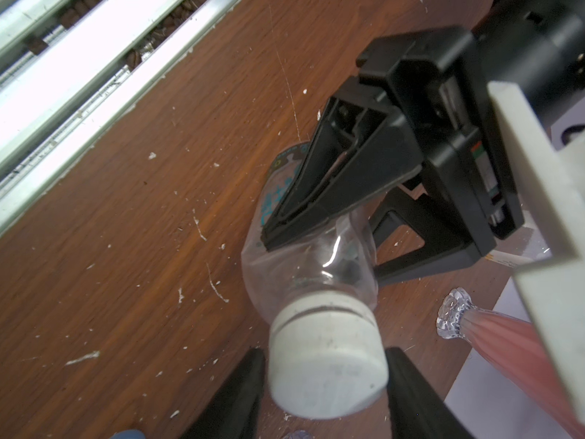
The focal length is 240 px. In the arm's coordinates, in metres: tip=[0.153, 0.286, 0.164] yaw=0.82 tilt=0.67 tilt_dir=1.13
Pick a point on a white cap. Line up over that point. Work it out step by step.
White cap: at (328, 363)
Where the gripper would land: (316, 361)
Gap right in the image: about -0.006 m (measured parallel to the ground, though from here the point appears right of the landing spot)
Gap up in the image: about 0.014 m
Image right, in the arm's axes = (cos(yaw), sin(yaw)) = (cos(0.82), sin(0.82)) = (0.682, 0.731)
Image up, in the arm's axes = (-sin(yaw), cos(yaw)) = (-0.731, 0.682)
Move = gap right * image right + gap up * image up = -0.006 * (0.682, 0.731) + 0.014 * (-0.731, 0.682) = (-0.014, 0.005) m
Target = tip + move = (0.153, 0.286) + (-0.014, 0.005) = (0.139, 0.291) m
Distance to move = sqrt((-0.014)^2 + 0.005^2) = 0.015 m
Lined up before the move (within 0.02 m)? 0.015 < 0.02, so yes
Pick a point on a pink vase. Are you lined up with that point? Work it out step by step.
Pink vase: at (503, 337)
Where the gripper would land: (316, 361)
Gap right in the image: about 0.356 m
Gap up in the image: about -0.174 m (measured parallel to the ground, though from here the point appears above the landing spot)
Image right, in the arm's axes = (cos(yaw), sin(yaw)) = (cos(0.82), sin(0.82)) = (0.682, 0.731)
Image up, in the arm's axes = (-sin(yaw), cos(yaw)) = (-0.731, 0.682)
Move = gap right * image right + gap up * image up = 0.356 * (0.682, 0.731) + (-0.174) * (-0.731, 0.682) = (0.370, 0.142) m
Target = tip + move = (0.153, 0.286) + (0.370, 0.142) = (0.523, 0.428) m
Distance to move = sqrt(0.370^2 + 0.142^2) = 0.396 m
Lined up (within 0.02 m)? 0.396 >= 0.02, so no
